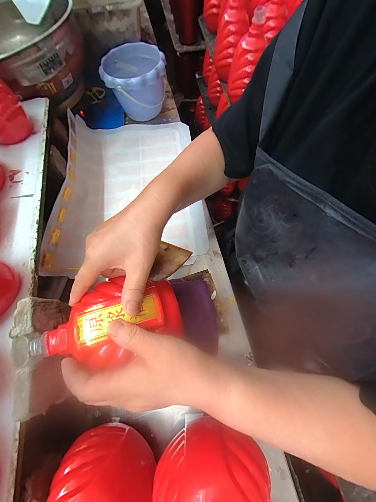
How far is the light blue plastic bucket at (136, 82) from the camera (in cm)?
50.6
